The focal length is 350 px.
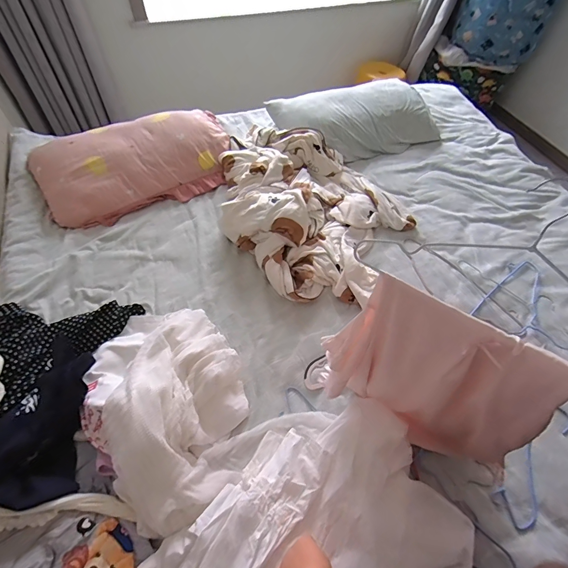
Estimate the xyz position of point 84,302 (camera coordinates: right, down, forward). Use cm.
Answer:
(-55.9, 5.1, 97.5)

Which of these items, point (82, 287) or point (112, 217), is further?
point (112, 217)

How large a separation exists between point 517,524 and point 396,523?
0.300m

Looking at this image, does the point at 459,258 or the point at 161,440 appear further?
the point at 459,258

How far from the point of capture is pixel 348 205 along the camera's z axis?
1165mm

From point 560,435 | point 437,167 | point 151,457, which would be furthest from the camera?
point 437,167

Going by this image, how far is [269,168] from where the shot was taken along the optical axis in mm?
1171

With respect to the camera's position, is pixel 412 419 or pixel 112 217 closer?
pixel 412 419

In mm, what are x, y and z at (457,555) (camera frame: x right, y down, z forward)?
(291, 455, 583)

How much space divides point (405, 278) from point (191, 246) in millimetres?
681

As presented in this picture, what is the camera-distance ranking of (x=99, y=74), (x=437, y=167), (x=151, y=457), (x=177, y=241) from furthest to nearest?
(x=99, y=74) → (x=437, y=167) → (x=177, y=241) → (x=151, y=457)

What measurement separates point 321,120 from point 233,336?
95.9cm

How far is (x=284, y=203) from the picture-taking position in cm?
103.1

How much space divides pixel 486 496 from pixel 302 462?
395 mm

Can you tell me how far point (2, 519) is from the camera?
0.617 m

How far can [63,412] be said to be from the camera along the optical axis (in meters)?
0.750

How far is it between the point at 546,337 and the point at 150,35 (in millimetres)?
2421

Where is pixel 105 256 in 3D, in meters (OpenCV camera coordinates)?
(-0.553, -0.085, 1.077)

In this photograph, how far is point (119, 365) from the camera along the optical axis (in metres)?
0.829

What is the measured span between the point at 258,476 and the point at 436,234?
91.6cm

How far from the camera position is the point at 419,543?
0.584 meters

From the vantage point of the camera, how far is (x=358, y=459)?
64.5 cm

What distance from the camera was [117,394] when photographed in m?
0.714
